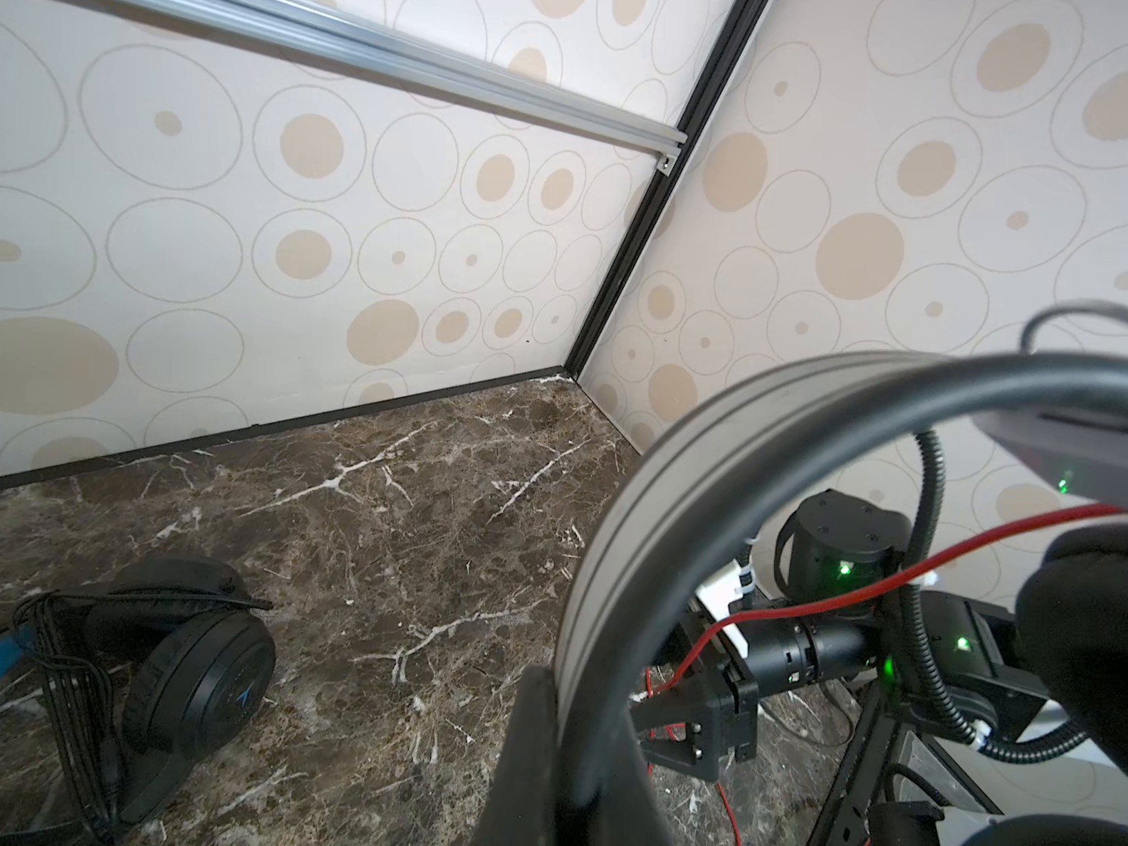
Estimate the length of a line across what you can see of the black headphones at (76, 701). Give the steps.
Actual size ≈ 15.6 cm
Edges: (10, 635), (172, 797)
Apparent size = √((172 − 10)² + (797 − 635)²) = 229 px
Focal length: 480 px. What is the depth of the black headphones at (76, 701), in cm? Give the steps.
Depth = focal length × actual size ÷ apparent size = 480 × 15.6 ÷ 229 = 32.7 cm
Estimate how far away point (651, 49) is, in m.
0.628
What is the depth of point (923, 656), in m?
0.293
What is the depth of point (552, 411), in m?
0.860
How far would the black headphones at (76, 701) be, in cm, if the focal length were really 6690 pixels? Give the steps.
Depth = focal length × actual size ÷ apparent size = 6690 × 15.6 ÷ 229 = 455.7 cm
